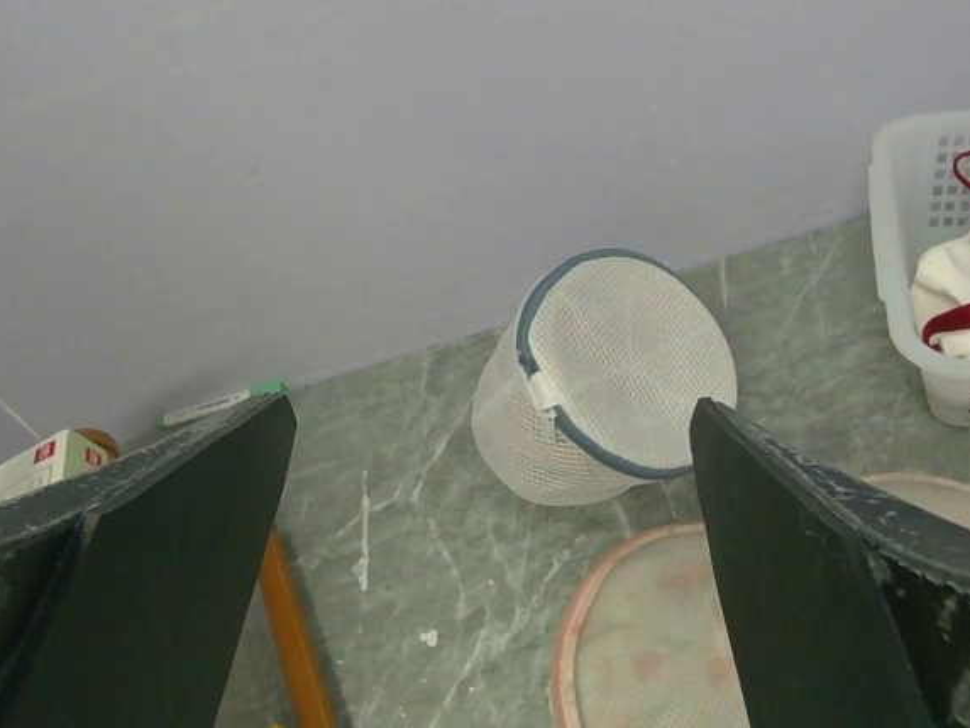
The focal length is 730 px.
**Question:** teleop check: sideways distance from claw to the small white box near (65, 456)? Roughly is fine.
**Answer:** Looks like 25 cm to the left.

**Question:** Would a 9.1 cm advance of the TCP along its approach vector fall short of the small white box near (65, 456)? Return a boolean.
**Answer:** true

